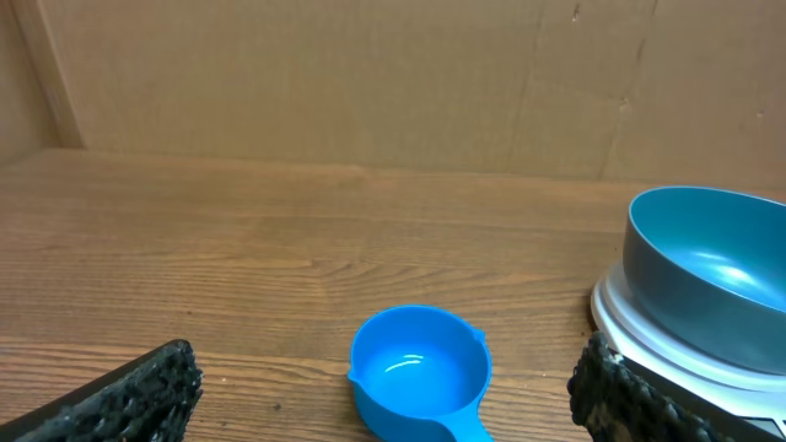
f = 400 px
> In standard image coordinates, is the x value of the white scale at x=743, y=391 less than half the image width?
no
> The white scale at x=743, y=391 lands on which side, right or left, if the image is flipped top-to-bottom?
right
